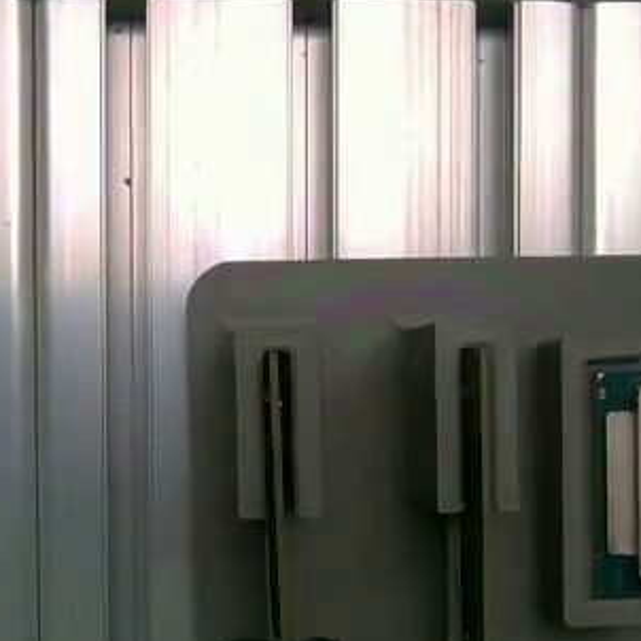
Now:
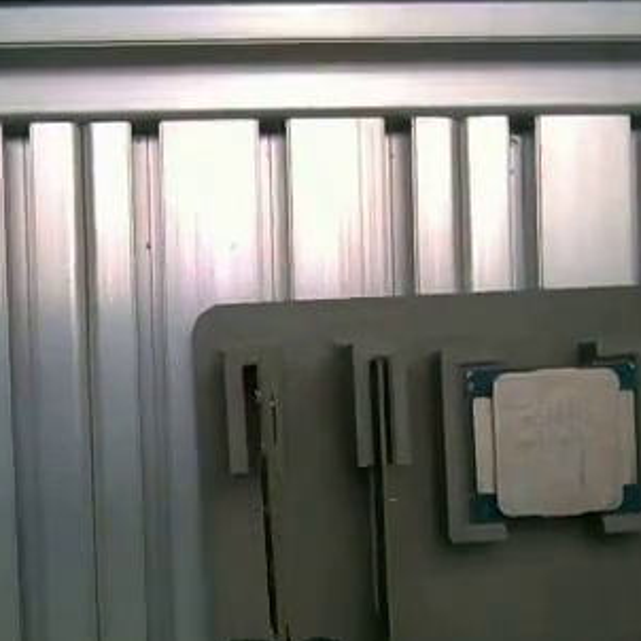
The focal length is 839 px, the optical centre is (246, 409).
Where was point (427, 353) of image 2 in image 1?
[536, 342]
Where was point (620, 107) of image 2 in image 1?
out of view
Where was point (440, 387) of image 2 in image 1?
[557, 393]
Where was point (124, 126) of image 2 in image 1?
[95, 1]
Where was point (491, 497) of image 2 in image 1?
[629, 561]
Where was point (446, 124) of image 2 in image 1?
[565, 12]
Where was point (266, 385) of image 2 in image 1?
[298, 381]
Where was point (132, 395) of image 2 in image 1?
[98, 396]
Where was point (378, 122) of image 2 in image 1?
[467, 6]
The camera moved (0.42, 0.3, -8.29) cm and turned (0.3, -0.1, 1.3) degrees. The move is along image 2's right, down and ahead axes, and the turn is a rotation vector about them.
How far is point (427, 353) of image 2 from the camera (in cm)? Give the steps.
Match in image 1: (536, 342)
Lens distortion: small
Without the rotation = (536, 342) rotated by (-0.3, 0.1, -1.3) degrees = (536, 340)
Disparity in x = 536 − 427 = 109 px
Pixels from centre = 536 − 246 = 290 px
Depth = (focal length × move right − pixels from centre × move ahead) / disparity = (839 × 0.42 − 290 × (-8.29)) / 109 = (352.38 − (-2404.1)) / 109 = 2756.48 / 109 = 25.3 cm
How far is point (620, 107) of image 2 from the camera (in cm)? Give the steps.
Match in image 1: out of view, so can't triangulate
Depth ≈ 26.5 cm
